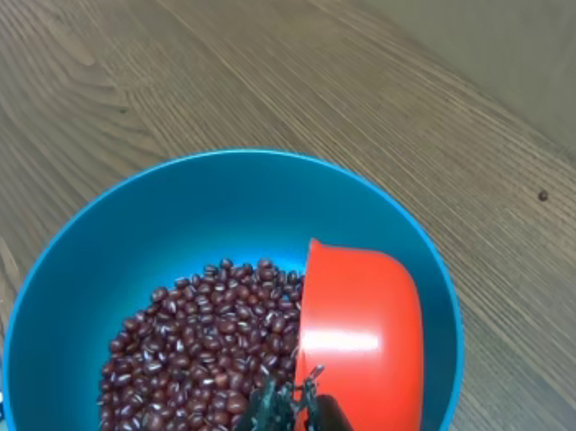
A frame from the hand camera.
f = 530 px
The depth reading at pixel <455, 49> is 45.3 centimetres.
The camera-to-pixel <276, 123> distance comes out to 41.5 centimetres.
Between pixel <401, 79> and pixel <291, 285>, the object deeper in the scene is pixel <401, 79>.
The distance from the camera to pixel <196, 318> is 25.8 centimetres.
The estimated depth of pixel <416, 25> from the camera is 48.2 centimetres.
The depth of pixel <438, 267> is 20.9 centimetres.
